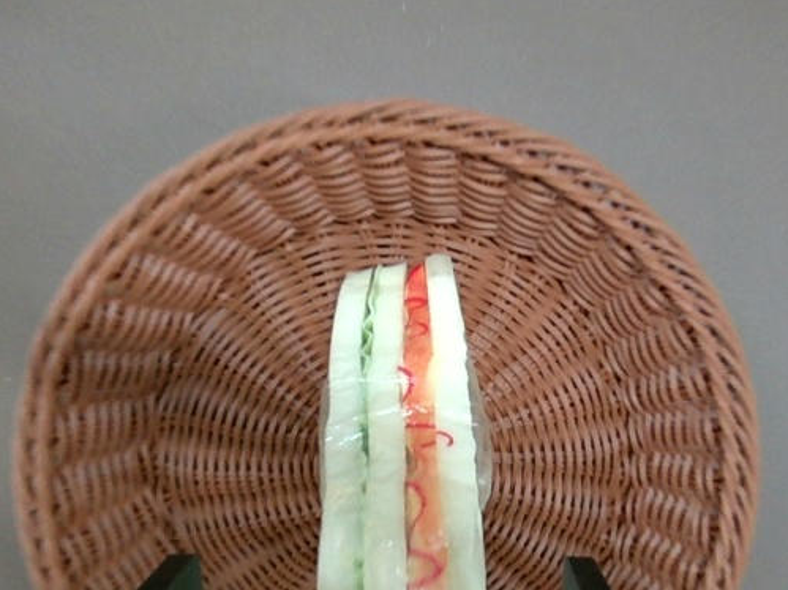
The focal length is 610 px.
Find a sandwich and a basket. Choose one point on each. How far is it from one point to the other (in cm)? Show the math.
Sandwich: at (400, 474), depth ≈ 19.1 cm
Basket: at (177, 393), depth ≈ 27.9 cm
Difference across the image ≈ 10.9 cm
Depth difference = 27.9 − 19.1 = 8.8 cm
Total distance = √(difference across the image² + depth difference²) = √(10.9² + 8.8²) = 14.0 cm
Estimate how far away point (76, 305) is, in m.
0.230
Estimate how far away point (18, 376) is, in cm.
28.3
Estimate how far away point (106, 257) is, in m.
0.231
